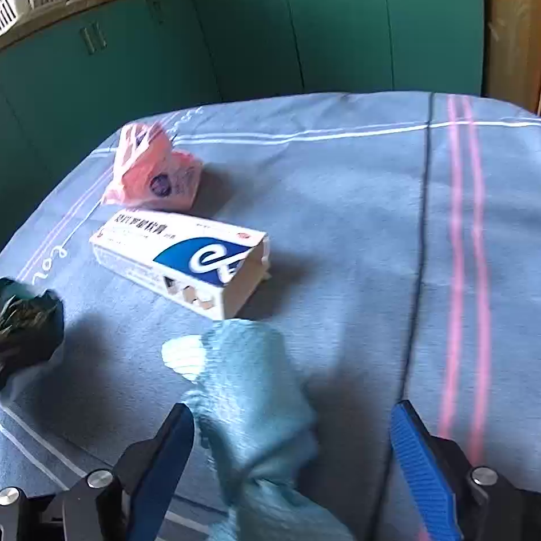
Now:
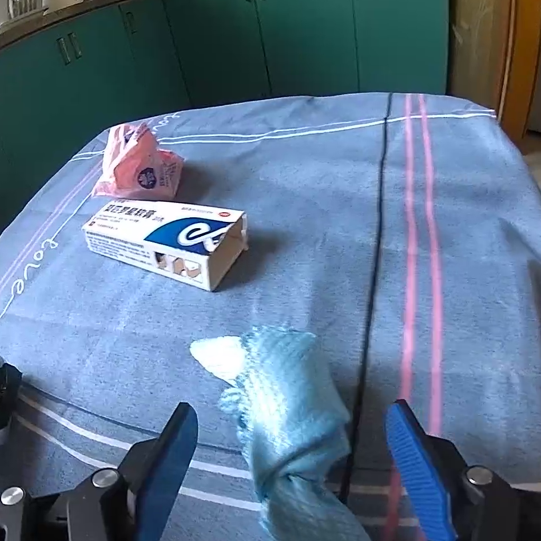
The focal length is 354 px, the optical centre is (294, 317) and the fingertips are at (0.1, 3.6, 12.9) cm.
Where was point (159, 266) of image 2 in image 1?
[169, 291]
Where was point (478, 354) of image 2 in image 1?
[525, 422]
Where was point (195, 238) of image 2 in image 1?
[209, 263]
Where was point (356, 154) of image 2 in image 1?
[396, 164]
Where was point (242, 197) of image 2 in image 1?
[266, 211]
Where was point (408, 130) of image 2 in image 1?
[453, 138]
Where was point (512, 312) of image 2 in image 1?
out of view
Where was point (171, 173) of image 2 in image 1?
[188, 179]
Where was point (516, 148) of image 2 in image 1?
out of view
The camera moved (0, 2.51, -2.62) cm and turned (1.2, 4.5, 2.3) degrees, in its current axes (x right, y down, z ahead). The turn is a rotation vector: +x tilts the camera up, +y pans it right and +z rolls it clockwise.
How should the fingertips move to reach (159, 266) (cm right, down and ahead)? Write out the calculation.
In image 1: (169, 291)
Lens distortion: too large to triangulate
Depth ≈ 21.2 cm
Right of the camera ≈ -8.6 cm
Down from the camera ≈ -3.3 cm
Offset = (right, down, depth) - fingertips = (-8.6, -3.3, 21.2) - (0.1, 3.6, 12.9) = (-8.7, -6.9, 8.3) cm
If I closed now, would that point be between the fingertips? no
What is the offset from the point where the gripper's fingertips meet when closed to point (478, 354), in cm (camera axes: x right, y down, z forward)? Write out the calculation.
In image 1: (525, 422)
Lens distortion: too large to triangulate
Depth ≈ 15.4 cm
Right of the camera ≈ 8.9 cm
Down from the camera ≈ 1.8 cm
Offset = (right, down, depth) - fingertips = (8.9, 1.8, 15.4) - (0.1, 3.6, 12.9) = (8.8, -1.8, 2.5) cm
If I closed now, would that point be between the fingertips? no
